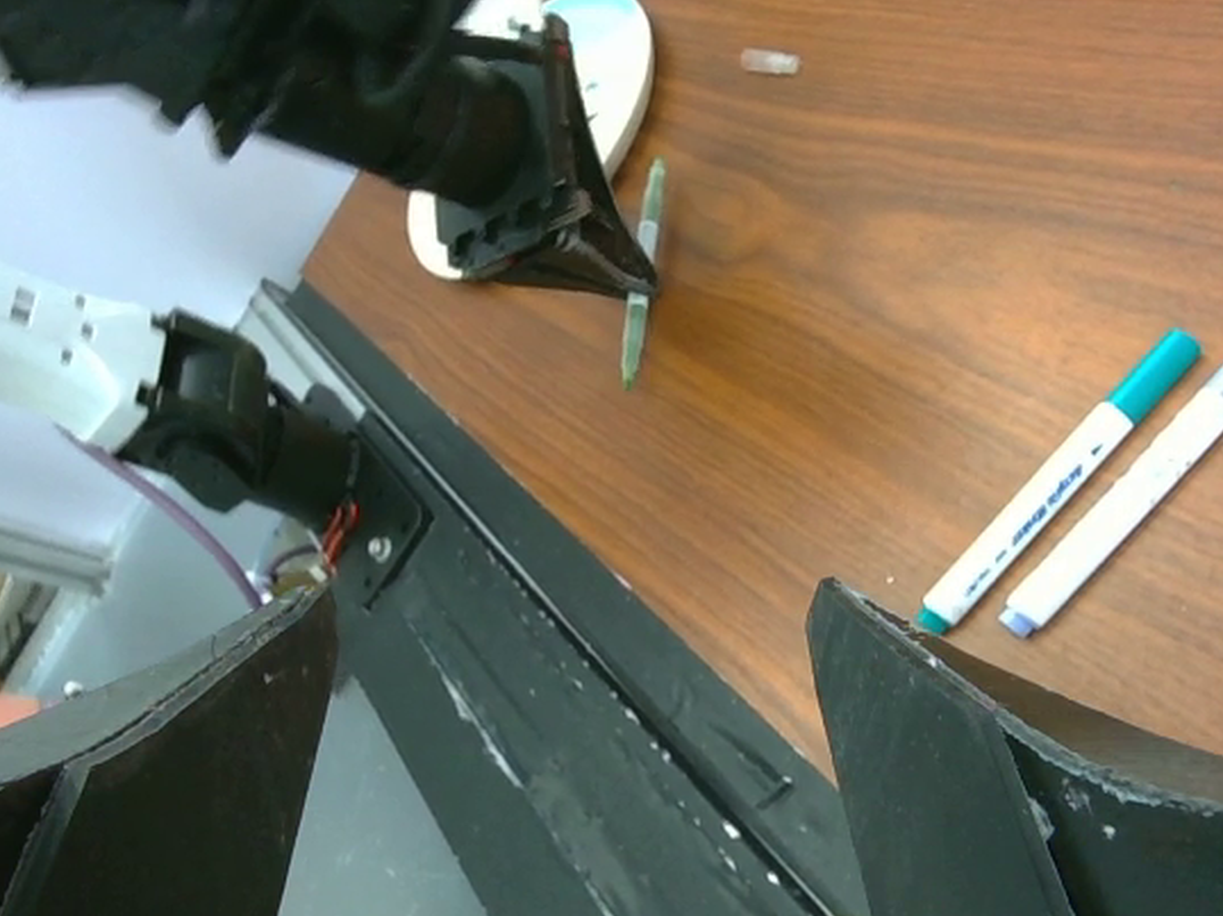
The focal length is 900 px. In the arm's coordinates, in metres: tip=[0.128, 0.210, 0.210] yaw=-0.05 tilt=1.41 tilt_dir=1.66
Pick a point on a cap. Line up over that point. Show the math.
Cap: at (1167, 362)
Spot straight below the gripper: (985, 769)
Offset right in the picture ~ 0.083 m
Offset up in the picture ~ 0.112 m
Picture right, in the arm's axes = (cos(yaw), sin(yaw)) = (cos(-0.05), sin(-0.05)) = (0.999, -0.050)
Picture up, in the arm's axes = (-sin(yaw), cos(yaw)) = (0.050, 0.999)
Move = offset right * picture right + offset up * picture up = 0.083 * (0.999, -0.050) + 0.112 * (0.050, 0.999) = (0.089, 0.108) m
New position = tip + move = (0.128, 0.210) + (0.089, 0.108) = (0.217, 0.318) m
Distance to move = sqrt(0.089**2 + 0.108**2) = 0.140 m
Lined up to begin with (within 0.02 m)? 0.140 >= 0.02, so no
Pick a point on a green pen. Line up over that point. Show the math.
Green pen: at (637, 305)
Spot straight below the gripper: (985, 769)
Offset right in the picture ~ -0.117 m
Offset up in the picture ~ 0.238 m
Picture right, in the arm's axes = (cos(yaw), sin(yaw)) = (cos(-0.05), sin(-0.05)) = (0.999, -0.050)
Picture up, in the arm's axes = (-sin(yaw), cos(yaw)) = (0.050, 0.999)
Move = offset right * picture right + offset up * picture up = -0.117 * (0.999, -0.050) + 0.238 * (0.050, 0.999) = (-0.105, 0.244) m
New position = tip + move = (0.128, 0.210) + (-0.105, 0.244) = (0.023, 0.454) m
Distance to move = sqrt((-0.105)**2 + 0.244**2) = 0.266 m
Lined up to begin with (within 0.02 m)? 0.266 >= 0.02, so no
